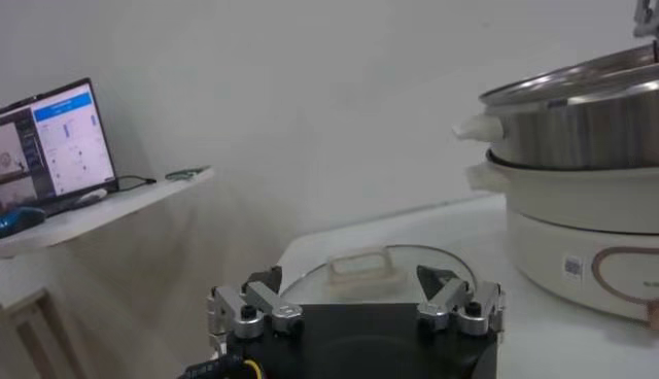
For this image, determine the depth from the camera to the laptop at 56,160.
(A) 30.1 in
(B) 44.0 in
A
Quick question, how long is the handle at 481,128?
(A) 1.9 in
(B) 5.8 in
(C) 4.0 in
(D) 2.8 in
A
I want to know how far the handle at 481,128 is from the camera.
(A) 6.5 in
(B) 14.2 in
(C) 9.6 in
B
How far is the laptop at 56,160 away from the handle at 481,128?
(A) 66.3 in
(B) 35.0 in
B
